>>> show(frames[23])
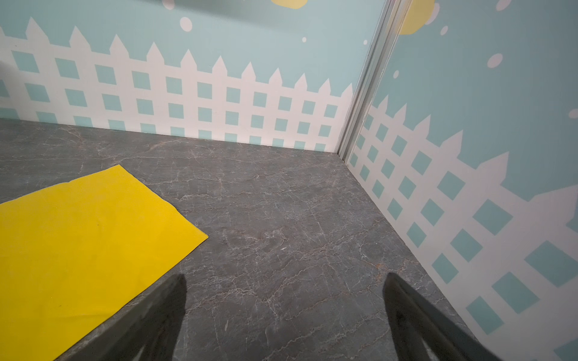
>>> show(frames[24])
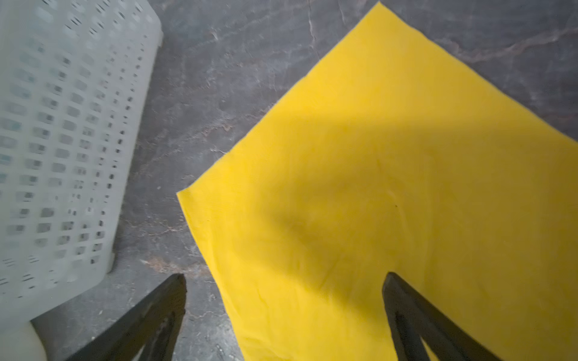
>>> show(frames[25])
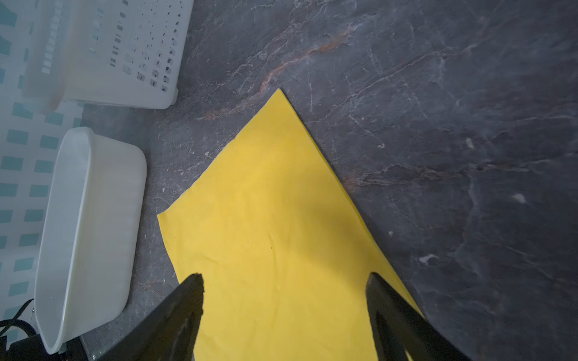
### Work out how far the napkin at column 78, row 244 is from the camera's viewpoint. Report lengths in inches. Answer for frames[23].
Approx. 8 inches

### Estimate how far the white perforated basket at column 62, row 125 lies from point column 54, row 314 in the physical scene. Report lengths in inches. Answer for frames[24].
Approx. 9 inches

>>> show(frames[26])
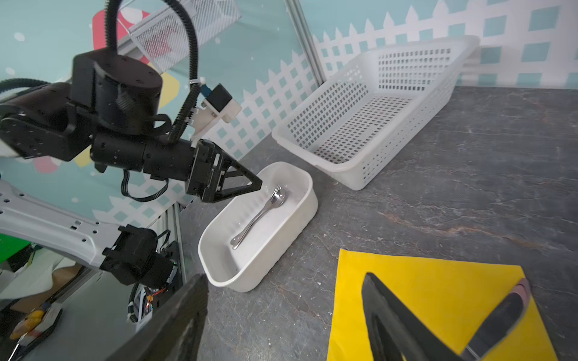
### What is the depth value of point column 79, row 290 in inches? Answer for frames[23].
Approx. 7 inches

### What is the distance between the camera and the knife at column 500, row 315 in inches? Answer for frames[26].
Approx. 8 inches

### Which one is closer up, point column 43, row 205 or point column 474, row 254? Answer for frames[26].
Point column 474, row 254

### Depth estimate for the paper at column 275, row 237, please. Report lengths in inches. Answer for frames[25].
Approx. 6 inches

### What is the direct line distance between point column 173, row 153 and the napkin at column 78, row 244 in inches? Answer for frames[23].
Approx. 8 inches

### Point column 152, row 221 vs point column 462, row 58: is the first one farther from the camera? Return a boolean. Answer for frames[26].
True

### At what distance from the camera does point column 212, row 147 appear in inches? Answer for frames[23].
Approx. 17 inches

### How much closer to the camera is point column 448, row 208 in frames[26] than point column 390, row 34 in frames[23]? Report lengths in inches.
5 inches

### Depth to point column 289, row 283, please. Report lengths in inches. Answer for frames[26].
Approx. 13 inches

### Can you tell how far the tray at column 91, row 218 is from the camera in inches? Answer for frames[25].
Approx. 9 inches

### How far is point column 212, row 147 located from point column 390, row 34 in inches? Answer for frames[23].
Approx. 17 inches

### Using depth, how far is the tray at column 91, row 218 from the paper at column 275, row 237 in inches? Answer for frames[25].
Approx. 9 inches

